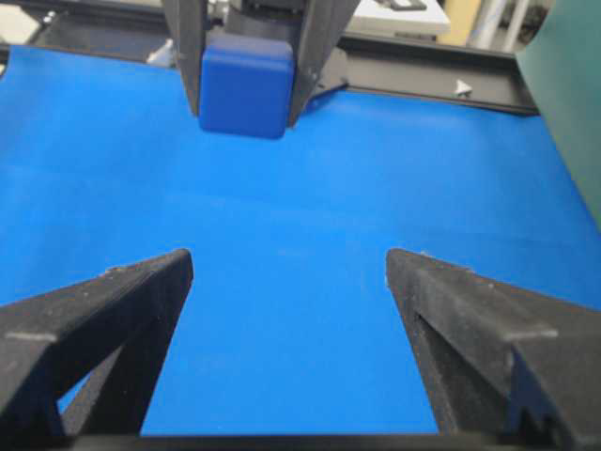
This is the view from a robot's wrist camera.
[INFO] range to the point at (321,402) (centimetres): 44
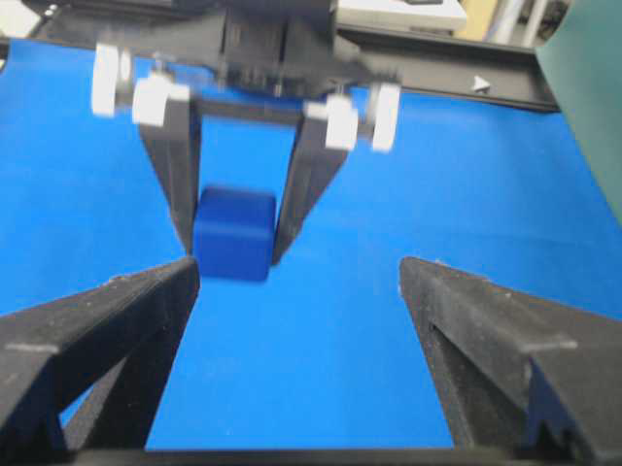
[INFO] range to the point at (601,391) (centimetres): 8
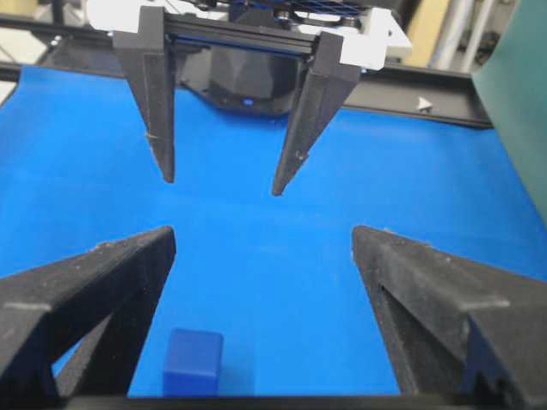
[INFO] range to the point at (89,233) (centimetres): 54
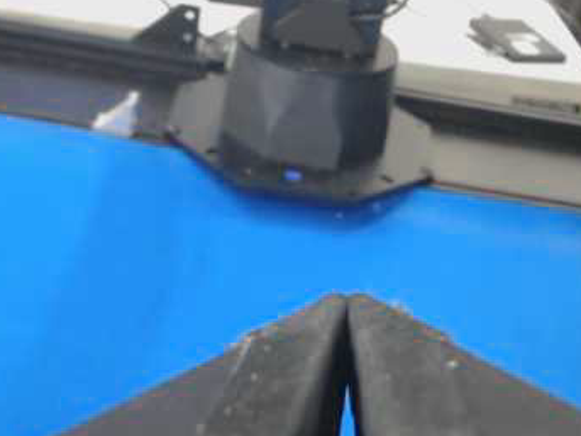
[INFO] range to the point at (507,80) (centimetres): 119
